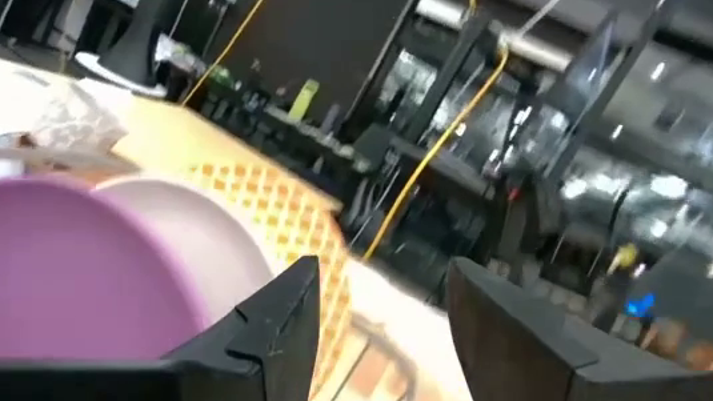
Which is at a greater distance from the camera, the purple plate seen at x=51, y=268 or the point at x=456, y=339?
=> The purple plate seen at x=51, y=268
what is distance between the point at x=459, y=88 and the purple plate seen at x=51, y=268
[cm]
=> Approx. 117.2cm
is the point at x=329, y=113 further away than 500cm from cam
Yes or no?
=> No
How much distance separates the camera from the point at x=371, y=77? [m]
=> Approx. 3.545m
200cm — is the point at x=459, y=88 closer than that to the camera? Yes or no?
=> Yes
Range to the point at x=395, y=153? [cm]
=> Approx. 117.7cm
